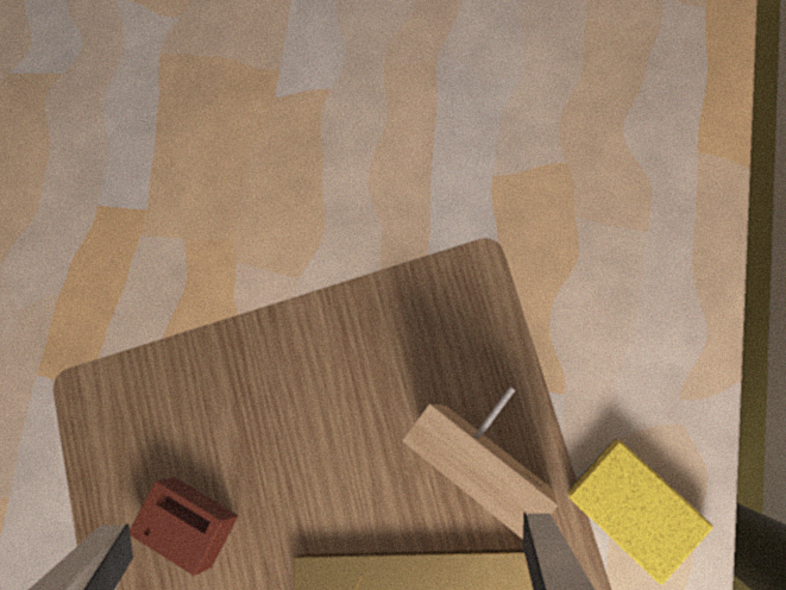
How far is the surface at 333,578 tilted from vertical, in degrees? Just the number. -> 90
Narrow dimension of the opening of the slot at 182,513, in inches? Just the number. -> 0.4
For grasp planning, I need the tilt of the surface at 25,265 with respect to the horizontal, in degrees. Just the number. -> 0
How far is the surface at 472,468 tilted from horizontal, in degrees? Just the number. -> 0
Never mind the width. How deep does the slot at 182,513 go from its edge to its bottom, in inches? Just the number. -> 0.6
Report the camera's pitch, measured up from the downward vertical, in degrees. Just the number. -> 15
